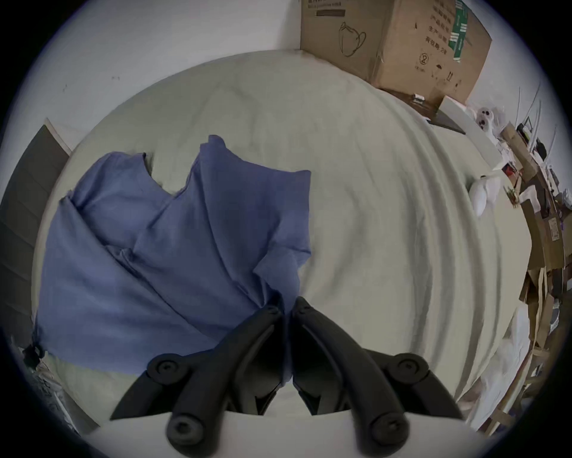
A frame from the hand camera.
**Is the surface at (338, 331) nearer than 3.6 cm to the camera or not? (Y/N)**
N

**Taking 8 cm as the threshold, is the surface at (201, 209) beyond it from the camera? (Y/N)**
Y

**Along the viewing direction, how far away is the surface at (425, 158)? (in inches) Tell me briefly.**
Relative to the camera, the surface at (425, 158) sits at a depth of 6.7 in.

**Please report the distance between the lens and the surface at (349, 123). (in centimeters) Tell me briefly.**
The surface at (349, 123) is at a depth of 19.0 cm.

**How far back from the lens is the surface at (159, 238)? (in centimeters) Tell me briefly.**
The surface at (159, 238) has a depth from the camera of 13.5 cm.

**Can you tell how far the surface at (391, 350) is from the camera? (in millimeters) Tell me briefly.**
From the lens, the surface at (391, 350) is about 88 mm away.

